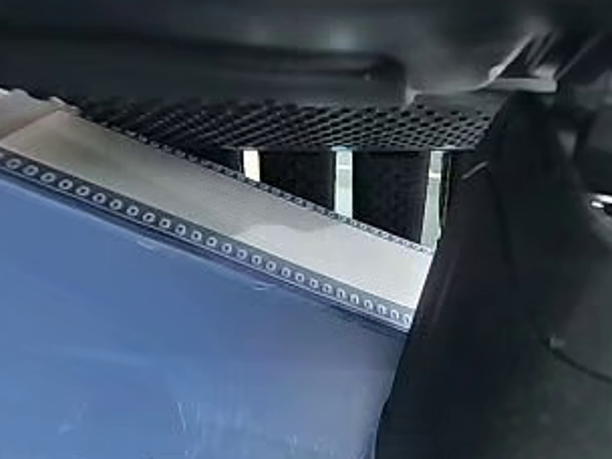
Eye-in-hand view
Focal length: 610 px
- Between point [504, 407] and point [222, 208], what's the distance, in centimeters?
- That's roughly 5.2 centimeters.
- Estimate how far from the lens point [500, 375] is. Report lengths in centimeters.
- Maybe 5.8 centimeters.
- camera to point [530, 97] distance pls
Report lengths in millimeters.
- Looks like 59 millimeters.
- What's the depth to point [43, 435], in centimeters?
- Estimated at 10.5 centimeters.
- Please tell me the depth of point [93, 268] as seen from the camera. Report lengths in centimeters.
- 8.7 centimeters.
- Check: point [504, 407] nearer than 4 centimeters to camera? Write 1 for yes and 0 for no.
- 0
